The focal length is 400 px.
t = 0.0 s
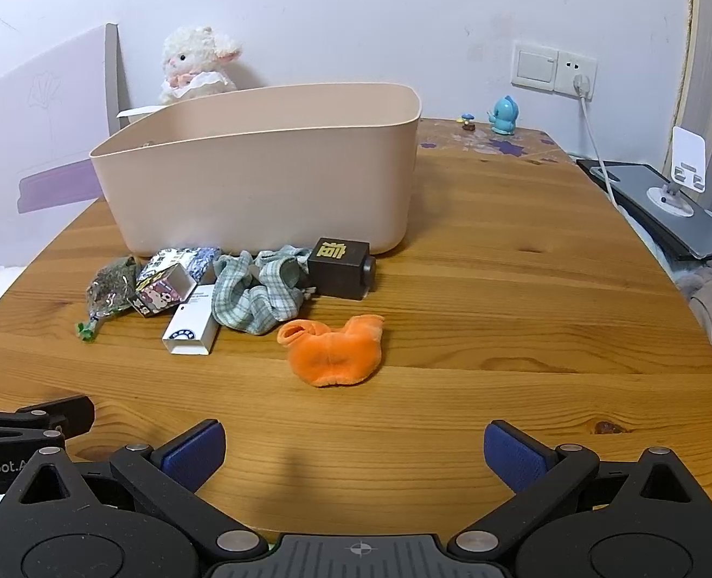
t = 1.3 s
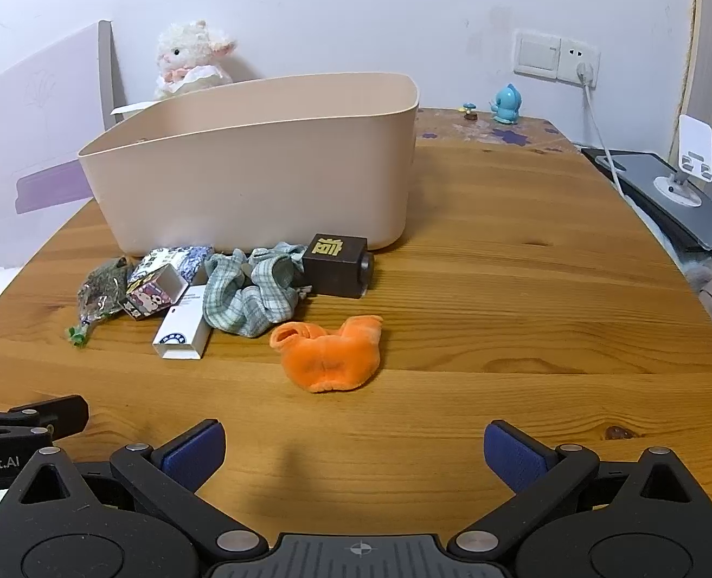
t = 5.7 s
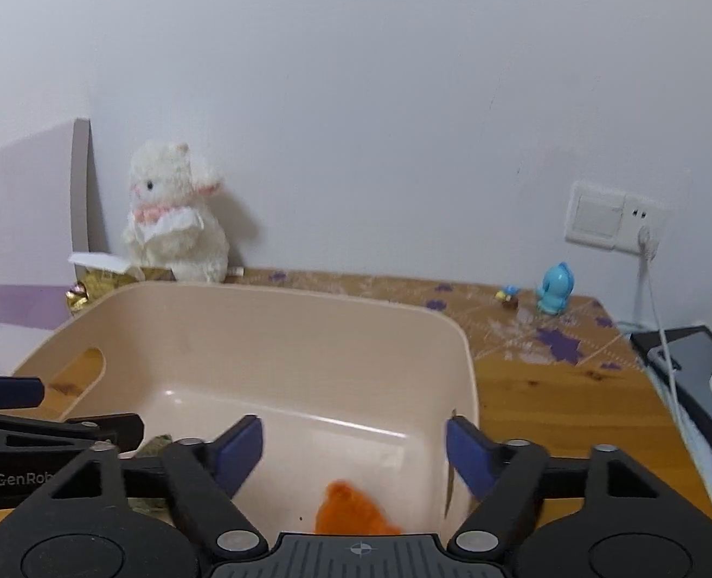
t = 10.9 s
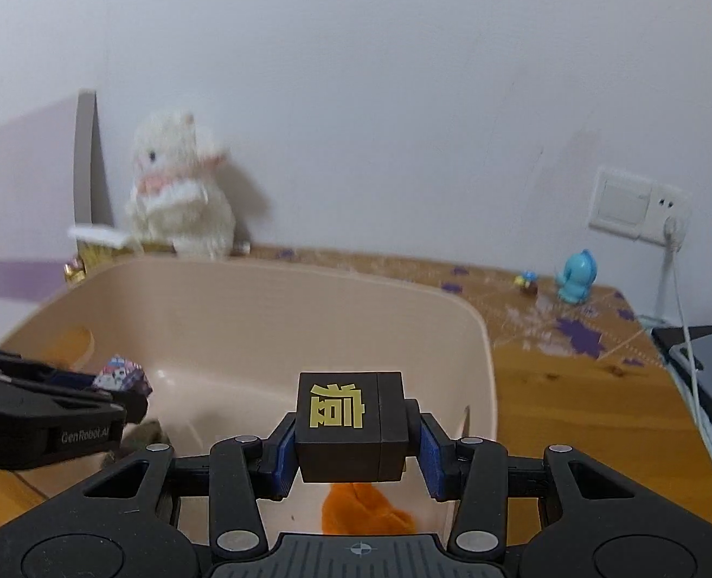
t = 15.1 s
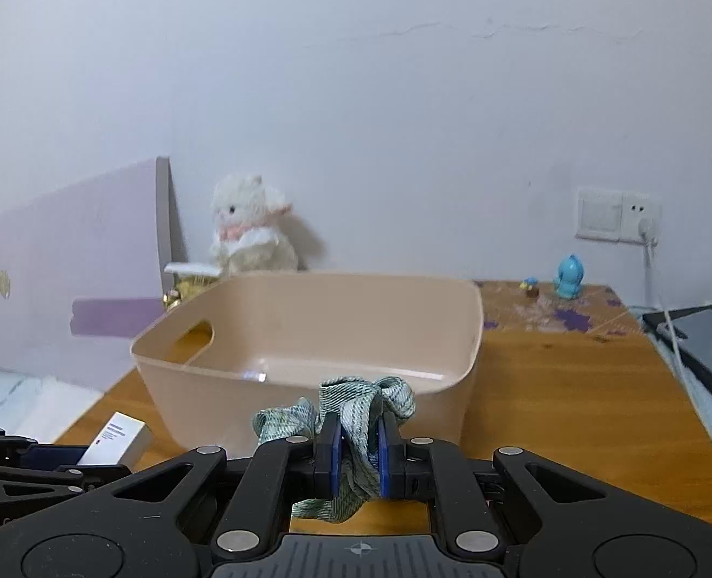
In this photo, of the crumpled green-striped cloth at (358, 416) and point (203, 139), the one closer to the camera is the crumpled green-striped cloth at (358, 416).
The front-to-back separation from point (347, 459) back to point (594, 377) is 28 centimeters.
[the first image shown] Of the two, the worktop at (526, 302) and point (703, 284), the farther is point (703, 284).
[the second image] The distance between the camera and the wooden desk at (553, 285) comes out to 29 centimeters.
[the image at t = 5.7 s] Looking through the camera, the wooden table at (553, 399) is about 36 centimeters away.
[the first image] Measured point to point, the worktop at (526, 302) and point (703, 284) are 38 centimeters apart.
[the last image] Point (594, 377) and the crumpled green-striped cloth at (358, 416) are 40 centimeters apart.
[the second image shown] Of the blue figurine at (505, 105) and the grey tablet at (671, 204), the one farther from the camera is the blue figurine.
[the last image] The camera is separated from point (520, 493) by 7 centimeters.
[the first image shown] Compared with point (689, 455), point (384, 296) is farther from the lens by 13 centimeters.
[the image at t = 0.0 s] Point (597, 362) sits 24 centimeters from the camera.
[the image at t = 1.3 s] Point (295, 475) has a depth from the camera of 19 centimeters.
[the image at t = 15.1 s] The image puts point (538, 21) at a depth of 52 centimeters.
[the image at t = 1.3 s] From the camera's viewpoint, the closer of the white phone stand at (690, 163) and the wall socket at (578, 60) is the white phone stand.
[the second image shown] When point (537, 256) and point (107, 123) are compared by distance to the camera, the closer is point (537, 256).
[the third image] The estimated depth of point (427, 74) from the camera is 48 centimeters.
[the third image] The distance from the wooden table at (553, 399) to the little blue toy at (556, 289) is 19 centimeters.
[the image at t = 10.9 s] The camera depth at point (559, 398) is 33 centimeters.
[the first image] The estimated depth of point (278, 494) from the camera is 18 centimeters.
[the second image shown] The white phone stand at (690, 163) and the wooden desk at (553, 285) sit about 45 centimeters from each other.
